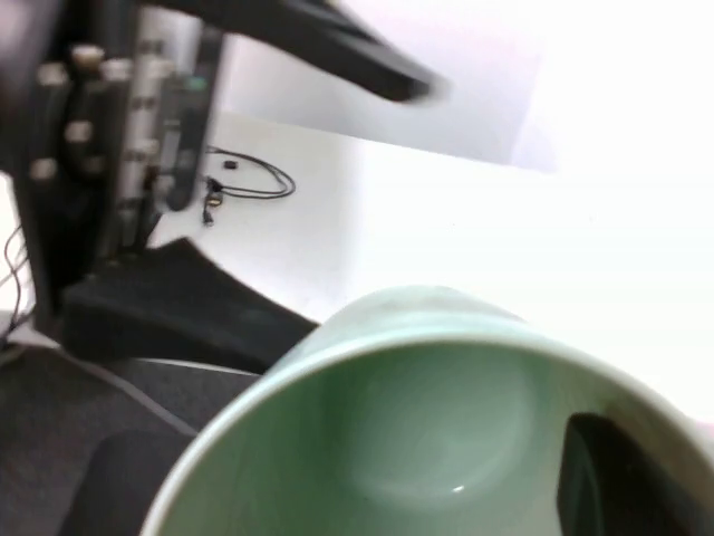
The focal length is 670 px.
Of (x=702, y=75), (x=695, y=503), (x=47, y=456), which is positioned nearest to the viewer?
(x=695, y=503)

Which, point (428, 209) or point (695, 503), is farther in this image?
point (428, 209)

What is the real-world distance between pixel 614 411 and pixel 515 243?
0.606 metres

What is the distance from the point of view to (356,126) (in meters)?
0.798

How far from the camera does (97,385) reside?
1.699 meters

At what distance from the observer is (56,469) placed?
4.948 feet

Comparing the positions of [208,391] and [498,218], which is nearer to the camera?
[498,218]

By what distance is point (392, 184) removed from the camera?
2.487 ft

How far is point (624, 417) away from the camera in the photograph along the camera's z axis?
10.6cm

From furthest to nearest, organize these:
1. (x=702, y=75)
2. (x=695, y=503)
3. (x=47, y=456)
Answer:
(x=47, y=456) → (x=702, y=75) → (x=695, y=503)

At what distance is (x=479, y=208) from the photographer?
29.08 inches

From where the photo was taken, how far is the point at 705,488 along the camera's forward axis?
9.3 centimetres

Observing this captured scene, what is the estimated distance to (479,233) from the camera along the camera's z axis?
70.6 centimetres

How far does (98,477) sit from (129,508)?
0.047 meters

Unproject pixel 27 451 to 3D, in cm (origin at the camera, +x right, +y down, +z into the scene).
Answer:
(-72.6, 40.0, 153.9)

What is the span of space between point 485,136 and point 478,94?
0.048 metres

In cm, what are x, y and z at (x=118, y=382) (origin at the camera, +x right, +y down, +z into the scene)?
(-58.2, 27.3, 172.2)

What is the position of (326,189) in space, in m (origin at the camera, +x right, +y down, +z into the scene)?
(-0.024, -0.095, 0.740)

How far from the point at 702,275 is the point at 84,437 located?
137.0 centimetres

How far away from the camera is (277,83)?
0.807 m

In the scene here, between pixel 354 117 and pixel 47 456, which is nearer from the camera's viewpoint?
pixel 354 117

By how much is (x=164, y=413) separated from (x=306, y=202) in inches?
43.75

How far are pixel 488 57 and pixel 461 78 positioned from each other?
3.6cm
